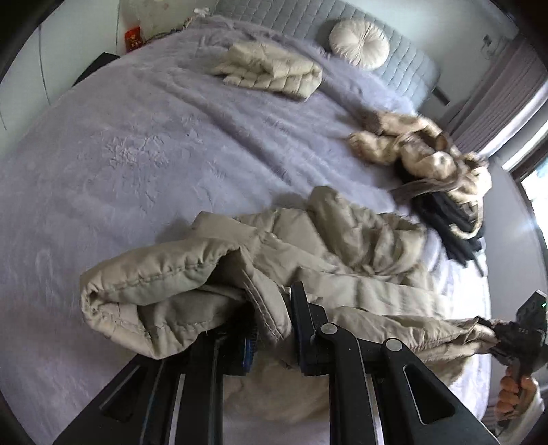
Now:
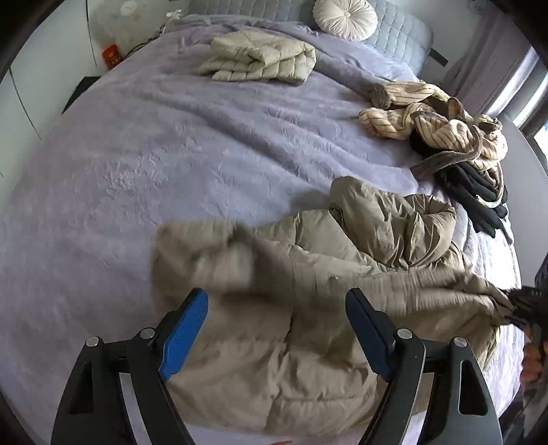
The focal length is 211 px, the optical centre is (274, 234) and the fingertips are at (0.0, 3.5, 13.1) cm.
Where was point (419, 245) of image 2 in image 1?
[385, 255]
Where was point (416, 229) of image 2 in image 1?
[382, 239]
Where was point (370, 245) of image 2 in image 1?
[337, 247]
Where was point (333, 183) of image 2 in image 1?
[313, 190]
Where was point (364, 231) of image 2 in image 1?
[333, 232]
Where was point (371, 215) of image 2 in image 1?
[341, 220]
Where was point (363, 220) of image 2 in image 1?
[334, 223]
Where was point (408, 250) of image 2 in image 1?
[374, 258]
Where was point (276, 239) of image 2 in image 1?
[254, 225]
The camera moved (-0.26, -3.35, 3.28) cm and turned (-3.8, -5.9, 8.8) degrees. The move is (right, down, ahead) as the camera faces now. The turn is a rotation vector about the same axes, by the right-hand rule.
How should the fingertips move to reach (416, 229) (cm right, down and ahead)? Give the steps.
Same point in image 1: (382, 239)
Lens distortion: large, but it has little effect on this depth
Corrected for the turn = (382, 239) rotated by (3.8, 5.9, -8.8) degrees = (410, 206)
Parallax in y = 206 - 229 = -23 px
Pixels from centre = 206 - 234 = -28 px
Depth = (focal length * move down - pixels from centre * move ahead) / parallax = (211 * (-3.35) - (-28) * 3.28) / (-23) = (-706.85 - (-91.84)) / (-23) = -615.01 / (-23) = 26.7 cm
Right of the camera ≈ 21.4 cm
Down from the camera ≈ -0.7 cm
Offset = (right, down, depth) - fingertips = (21.4, -0.7, 26.7) - (0.0, 3.5, 13.1) = (21.4, -4.2, 13.6) cm
Between the fingers? no
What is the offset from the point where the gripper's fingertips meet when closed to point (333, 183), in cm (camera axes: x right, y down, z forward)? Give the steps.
Same point in image 1: (313, 190)
Lens distortion: small
Corrected for the turn = (313, 190) rotated by (3.8, 5.9, -8.8) degrees = (328, 167)
Parallax in y = 167 - 183 = -16 px
Pixels from centre = 167 - 234 = -67 px
Depth = (focal length * move down - pixels from centre * move ahead) / parallax = (211 * (-3.35) - (-67) * 3.28) / (-16) = (-706.85 - (-219.76)) / (-16) = -487.09 / (-16) = 30.4 cm
Right of the camera ≈ 8.9 cm
Down from the camera ≈ -7.7 cm
Offset = (right, down, depth) - fingertips = (8.9, -7.7, 30.4) - (0.0, 3.5, 13.1) = (8.9, -11.2, 17.3) cm
Between the fingers? no
